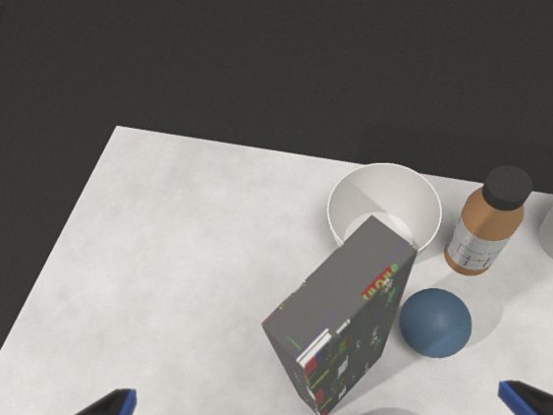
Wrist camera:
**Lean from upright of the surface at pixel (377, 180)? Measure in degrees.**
About 10°.

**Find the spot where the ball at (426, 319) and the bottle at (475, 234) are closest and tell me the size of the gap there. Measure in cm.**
About 4 cm.

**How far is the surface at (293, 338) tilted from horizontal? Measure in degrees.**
About 0°.

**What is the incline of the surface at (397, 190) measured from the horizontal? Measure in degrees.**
About 78°.

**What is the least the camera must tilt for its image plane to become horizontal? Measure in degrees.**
About 31°.

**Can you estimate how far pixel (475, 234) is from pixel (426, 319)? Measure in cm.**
About 8 cm.

